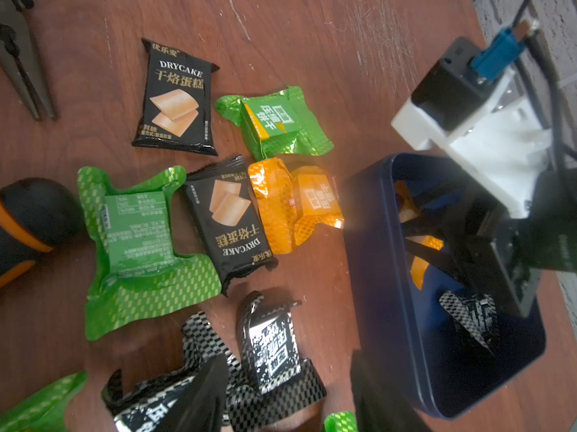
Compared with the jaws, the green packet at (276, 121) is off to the left.
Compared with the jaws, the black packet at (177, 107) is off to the left.
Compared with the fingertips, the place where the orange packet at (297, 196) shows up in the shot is higher.
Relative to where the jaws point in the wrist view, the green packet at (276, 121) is 6.8 centimeters up.
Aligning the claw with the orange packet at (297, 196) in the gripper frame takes 0.5 centimeters right and 1.9 centimeters up.
